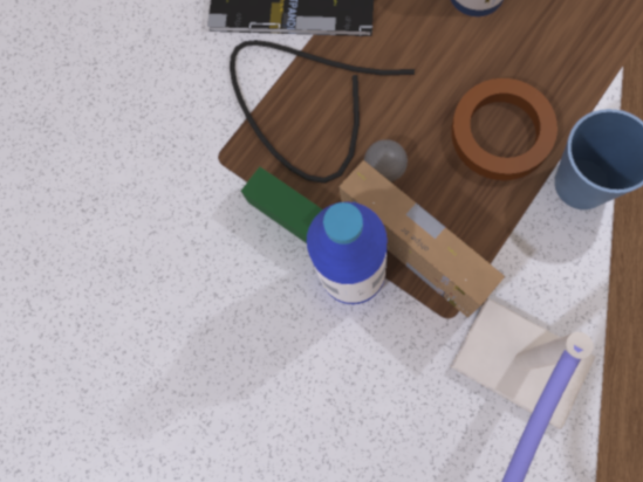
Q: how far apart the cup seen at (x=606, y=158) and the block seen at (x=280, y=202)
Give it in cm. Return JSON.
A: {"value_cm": 34.8}
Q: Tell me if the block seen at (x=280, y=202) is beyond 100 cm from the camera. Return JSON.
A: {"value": false}
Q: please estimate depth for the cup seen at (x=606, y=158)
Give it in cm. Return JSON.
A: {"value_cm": 71.6}
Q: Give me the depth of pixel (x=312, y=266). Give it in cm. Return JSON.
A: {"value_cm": 74.0}
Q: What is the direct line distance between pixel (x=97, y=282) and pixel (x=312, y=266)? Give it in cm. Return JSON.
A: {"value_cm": 23.1}
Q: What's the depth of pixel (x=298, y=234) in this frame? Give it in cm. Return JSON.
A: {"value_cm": 72.5}
